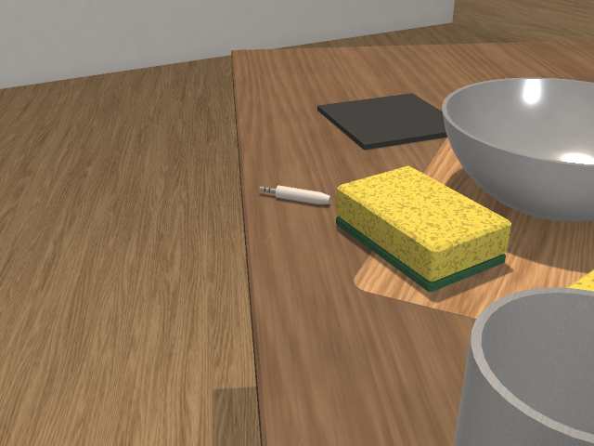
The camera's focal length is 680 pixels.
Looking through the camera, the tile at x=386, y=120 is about 0.604m away.
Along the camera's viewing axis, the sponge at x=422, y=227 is 0.389m out.
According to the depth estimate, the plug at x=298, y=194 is 0.474m from the camera.
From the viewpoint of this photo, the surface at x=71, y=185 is 2.121m away.
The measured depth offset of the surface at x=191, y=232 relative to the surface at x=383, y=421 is 1.568m.
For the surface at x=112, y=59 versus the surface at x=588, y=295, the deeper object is the surface at x=112, y=59.
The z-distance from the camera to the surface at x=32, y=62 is 2.957m.
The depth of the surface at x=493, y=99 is 0.523m.
